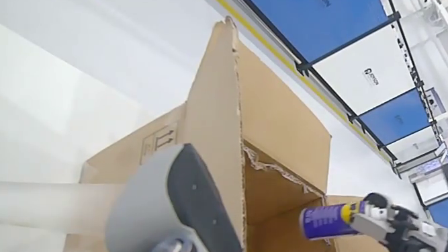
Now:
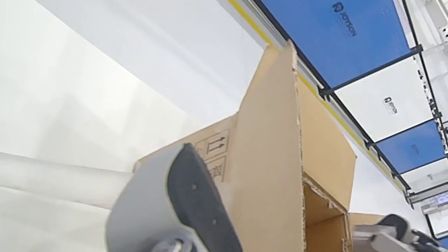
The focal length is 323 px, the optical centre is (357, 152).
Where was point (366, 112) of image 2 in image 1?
[347, 85]
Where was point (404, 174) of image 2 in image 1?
[390, 145]
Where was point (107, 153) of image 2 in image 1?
[50, 157]
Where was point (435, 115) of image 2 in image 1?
[417, 83]
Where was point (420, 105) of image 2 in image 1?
[401, 75]
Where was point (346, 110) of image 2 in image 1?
[327, 84]
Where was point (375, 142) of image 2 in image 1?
[358, 115]
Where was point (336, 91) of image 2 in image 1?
[314, 65]
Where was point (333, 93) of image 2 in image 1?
[311, 67]
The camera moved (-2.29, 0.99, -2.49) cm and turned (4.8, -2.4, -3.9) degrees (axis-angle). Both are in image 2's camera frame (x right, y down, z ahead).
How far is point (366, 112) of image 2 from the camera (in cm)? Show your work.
Same point in image 1: (347, 85)
Lens distortion: small
Corrected for the turn = (347, 85) rotated by (-4.8, 2.4, 3.9) degrees = (364, 113)
Shift in x = 364 − 366 = -2 px, too small to triangulate
Estimated depth ≈ 373.6 cm
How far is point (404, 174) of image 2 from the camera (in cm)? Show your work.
Same point in image 1: (390, 145)
Lens distortion: small
Corrected for the turn = (390, 145) rotated by (-4.8, 2.4, 3.9) degrees = (403, 175)
Shift in x = 403 − 404 = -1 px, too small to triangulate
Estimated depth ≈ 519.6 cm
